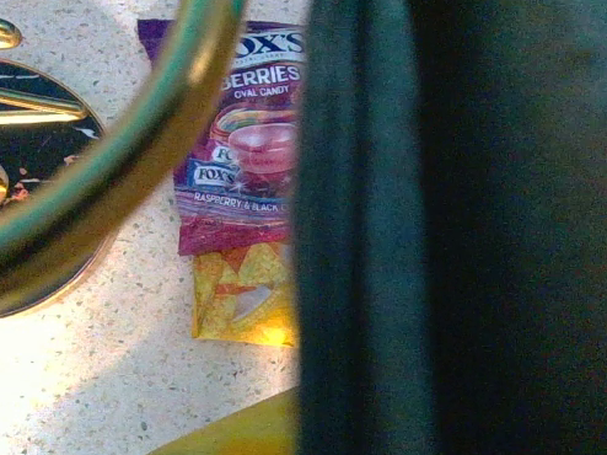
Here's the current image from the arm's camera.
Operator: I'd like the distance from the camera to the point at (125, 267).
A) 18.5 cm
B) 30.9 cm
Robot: B) 30.9 cm
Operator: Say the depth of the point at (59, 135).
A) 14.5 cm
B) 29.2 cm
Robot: B) 29.2 cm
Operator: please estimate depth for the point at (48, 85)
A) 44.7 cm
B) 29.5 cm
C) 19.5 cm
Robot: B) 29.5 cm
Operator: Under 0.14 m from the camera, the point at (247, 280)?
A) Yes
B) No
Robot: B) No
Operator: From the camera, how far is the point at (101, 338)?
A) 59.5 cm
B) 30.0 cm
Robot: B) 30.0 cm
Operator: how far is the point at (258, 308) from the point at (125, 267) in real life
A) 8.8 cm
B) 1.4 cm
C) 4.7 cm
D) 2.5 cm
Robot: A) 8.8 cm
